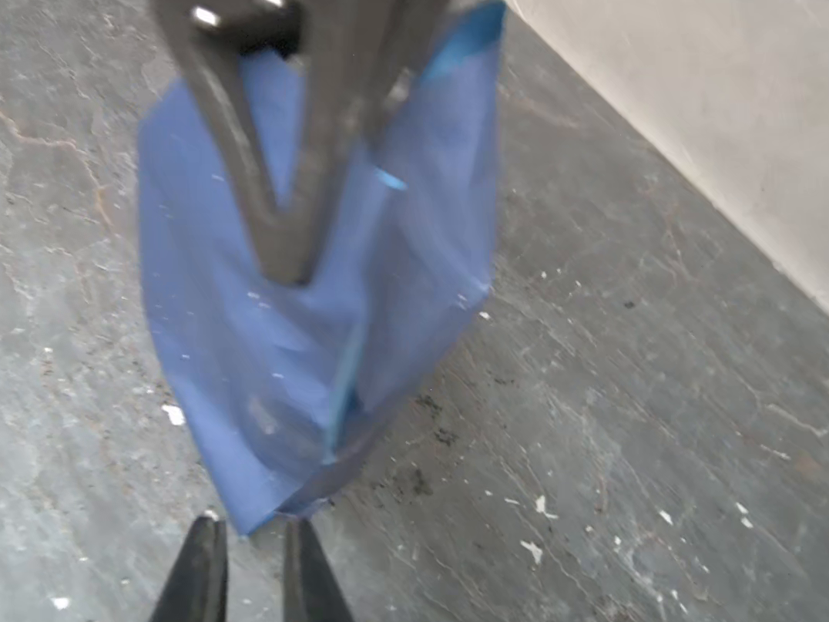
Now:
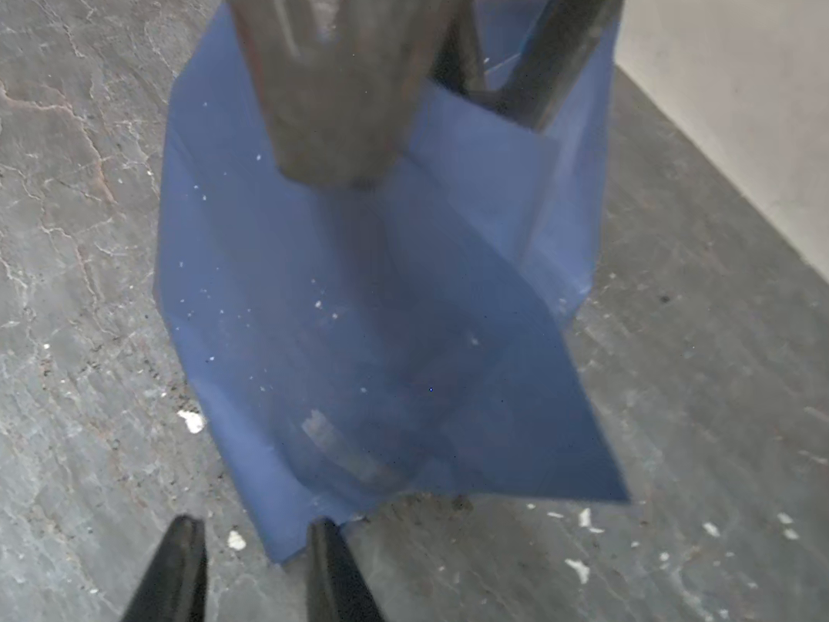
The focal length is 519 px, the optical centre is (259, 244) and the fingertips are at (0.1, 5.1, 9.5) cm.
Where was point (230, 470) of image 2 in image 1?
[205, 456]
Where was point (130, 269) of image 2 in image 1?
[123, 282]
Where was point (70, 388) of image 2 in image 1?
[67, 385]
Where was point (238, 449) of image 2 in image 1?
[209, 437]
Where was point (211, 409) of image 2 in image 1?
[185, 402]
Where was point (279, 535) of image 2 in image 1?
[246, 511]
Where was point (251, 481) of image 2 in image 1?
[221, 464]
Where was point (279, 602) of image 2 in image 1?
[248, 572]
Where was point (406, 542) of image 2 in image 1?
[368, 523]
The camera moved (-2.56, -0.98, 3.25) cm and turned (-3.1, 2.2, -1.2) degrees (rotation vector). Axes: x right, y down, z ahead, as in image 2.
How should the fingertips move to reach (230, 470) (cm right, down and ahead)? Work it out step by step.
In image 1: (205, 456)
Lens distortion: small
Corrected for the turn = (205, 456) rotated by (3.1, -2.2, 1.2) degrees = (182, 423)
Parallax in x = 182 - 230 = -48 px
Pixels from centre = 182 - 259 = -77 px
Depth = (focal length * move right - pixels from centre * move ahead) / parallax = (519 * (-2.56) - (-77) * 3.25) / (-48) = (-1328.64 - (-250.25)) / (-48) = -1078.39 / (-48) = 22.5 cm
Right of the camera ≈ -1.2 cm
Down from the camera ≈ 9.2 cm
From the fingertips = (right, down, depth) - fingertips = (-1.2, 9.2, 22.5) - (0.1, 5.1, 9.5) = (-1.3, 4.1, 13.0) cm
Between the fingers? no
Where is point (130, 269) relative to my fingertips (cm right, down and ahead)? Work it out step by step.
In image 1: (123, 282)
Lens distortion: small
Corrected for the turn = (123, 282) rotated by (3.1, -2.2, 1.2) degrees = (101, 251)
Parallax in x = 101 - 130 = -29 px
Pixels from centre = 101 - 259 = -158 px
Depth = (focal length * move right - pixels from centre * move ahead) / parallax = (519 * (-2.56) - (-158) * 3.25) / (-29) = (-1328.64 - (-513.5)) / (-29) = -815.14 / (-29) = 28.1 cm
Right of the camera = (x - centre x) * depth / focal length = (130 - 259) * 28.1 / 519 = -7.0 cm
Down from the camera = (y - centre y) * depth / focal length = (269 - 244) * 28.1 / 519 = 1.4 cm
From the fingertips = (right, down, depth) - fingertips = (-7.0, 1.4, 28.1) - (0.1, 5.1, 9.5) = (-7.1, -3.7, 18.6) cm
Between the fingers? no
